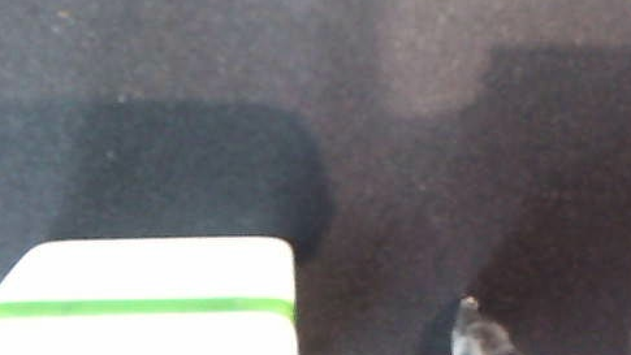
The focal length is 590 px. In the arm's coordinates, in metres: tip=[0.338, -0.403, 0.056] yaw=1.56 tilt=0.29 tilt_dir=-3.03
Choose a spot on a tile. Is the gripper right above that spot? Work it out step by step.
Tile: pixel (134, 325)
Where the gripper would land: (251, 292)
Offset right in the picture ~ -0.011 m
Offset up in the picture ~ 0.014 m, ignoring height (the point only appears below the landing spot because of the viewpoint)
Picture right, in the arm's axes = (cos(yaw), sin(yaw)) = (cos(1.56), sin(1.56)) = (0.011, 1.000)
Picture up, in the arm's axes = (-sin(yaw), cos(yaw)) = (-1.000, 0.011)
Move = offset right * picture right + offset up * picture up = -0.011 * (0.011, 1.000) + 0.014 * (-1.000, 0.011) = (-0.014, -0.011) m
Target = tip + move = (0.338, -0.403) + (-0.014, -0.011) = (0.324, -0.414) m
Length of the move = sqrt((-0.014)**2 + (-0.011)**2) = 0.018 m
Lined up (within 0.02 m)? 0.018 < 0.02, so yes
